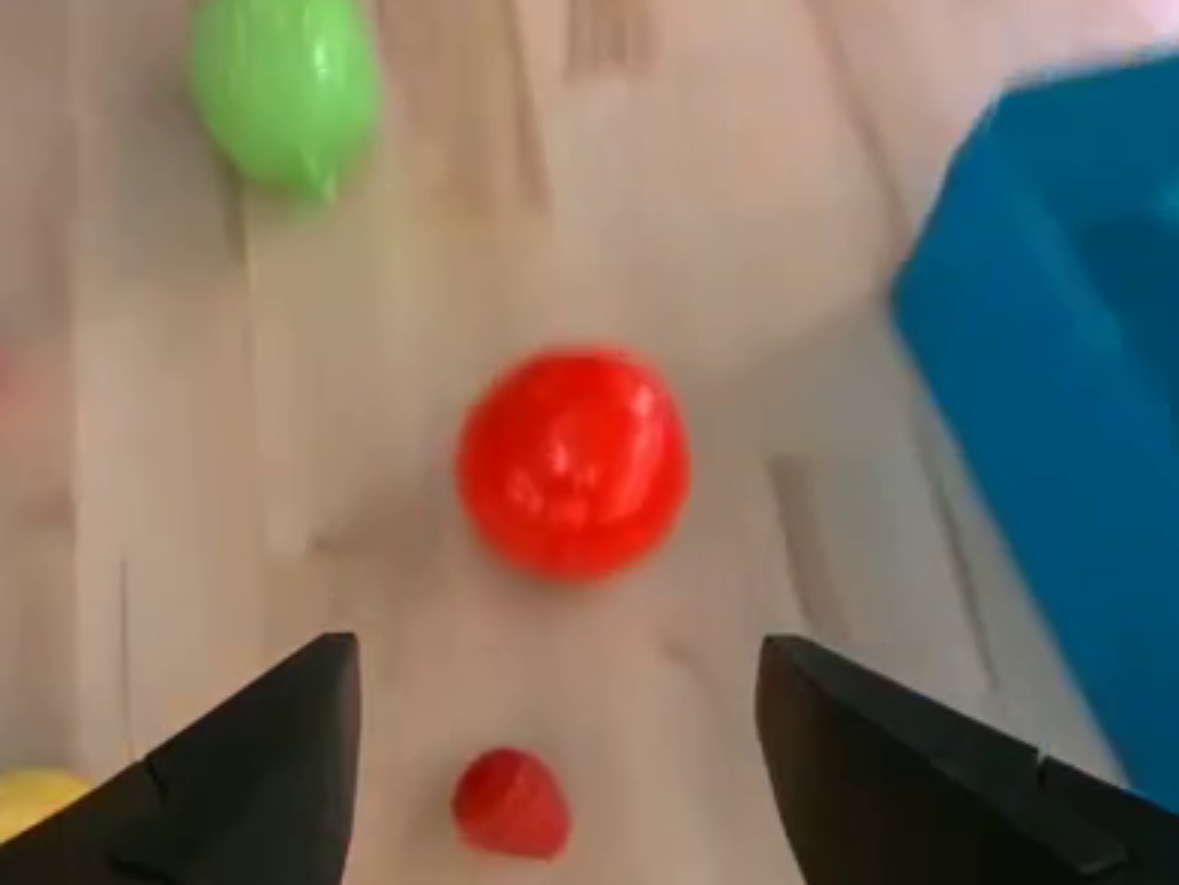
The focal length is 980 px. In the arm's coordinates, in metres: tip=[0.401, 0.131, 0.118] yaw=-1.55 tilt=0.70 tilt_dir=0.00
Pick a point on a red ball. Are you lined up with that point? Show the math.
Red ball: at (574, 463)
Spot straight below the gripper: (527, 765)
Gap right in the picture ≈ 0.009 m
Gap up in the picture ≈ 0.060 m
Picture right, in the arm's axes = (cos(yaw), sin(yaw)) = (cos(-1.55), sin(-1.55)) = (0.021, -1.000)
Picture up, in the arm's axes = (-sin(yaw), cos(yaw)) = (1.000, 0.021)
Move = gap right × picture right + gap up × picture up = 0.009 × (0.021, -1.000) + 0.060 × (1.000, 0.021) = (0.060, -0.008) m
Target = tip + move = (0.401, 0.131) + (0.060, -0.008) = (0.461, 0.123) m
Distance to move = √(0.060² + (-0.008)²) = 0.061 m
Lined up (within 0.02 m)? 0.061 ≥ 0.02, so no
